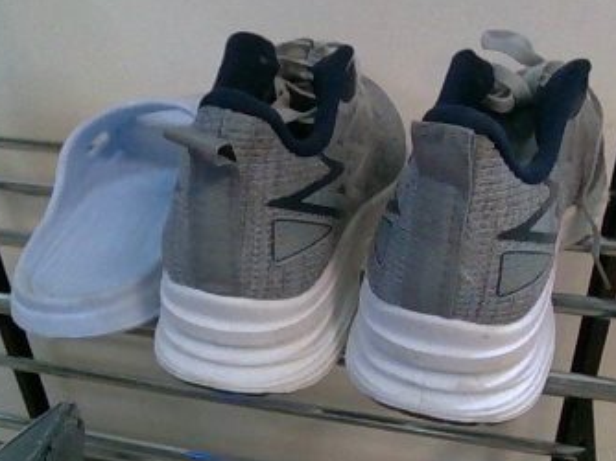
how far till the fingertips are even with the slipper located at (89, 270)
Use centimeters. Looks like 22.7 cm.
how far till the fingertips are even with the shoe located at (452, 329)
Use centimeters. Looks like 14.7 cm.
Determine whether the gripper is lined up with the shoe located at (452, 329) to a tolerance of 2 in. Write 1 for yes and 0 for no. 0
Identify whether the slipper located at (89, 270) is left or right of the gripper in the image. Hmm, left.
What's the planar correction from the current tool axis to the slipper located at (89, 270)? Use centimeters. You'd move 12.3 cm to the left and 10.9 cm down.
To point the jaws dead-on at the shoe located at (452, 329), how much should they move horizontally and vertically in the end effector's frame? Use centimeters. To center the shoe located at (452, 329) on the tool axis, the gripper moves 3.7 cm to the right and 8.6 cm down.
